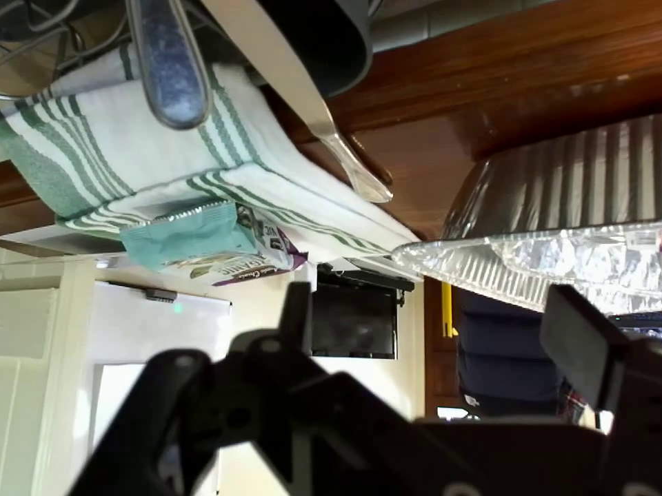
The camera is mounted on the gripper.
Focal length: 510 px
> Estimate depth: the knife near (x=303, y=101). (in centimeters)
24.3 cm
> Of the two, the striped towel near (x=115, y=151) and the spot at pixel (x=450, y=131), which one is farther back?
the striped towel near (x=115, y=151)
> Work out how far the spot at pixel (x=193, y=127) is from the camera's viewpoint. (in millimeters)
190 mm
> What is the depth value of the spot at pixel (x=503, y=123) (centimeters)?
26.4 cm
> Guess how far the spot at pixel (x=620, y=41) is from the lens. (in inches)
8.4 in
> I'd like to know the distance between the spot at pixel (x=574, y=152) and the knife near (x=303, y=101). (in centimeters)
13.5 cm
